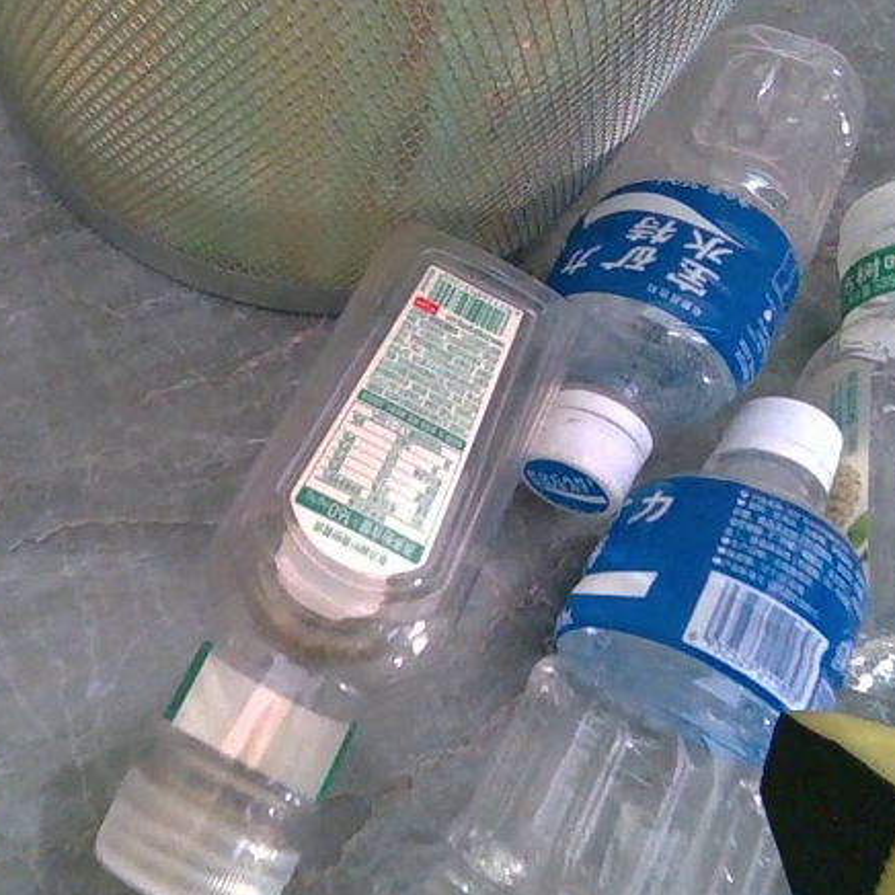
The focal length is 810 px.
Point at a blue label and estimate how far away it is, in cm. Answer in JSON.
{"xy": [684, 249], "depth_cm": 20.9}
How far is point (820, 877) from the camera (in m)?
0.08
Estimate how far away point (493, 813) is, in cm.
17.7
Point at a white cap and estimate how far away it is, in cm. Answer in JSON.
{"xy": [785, 425], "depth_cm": 21.5}
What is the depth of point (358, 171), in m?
0.19
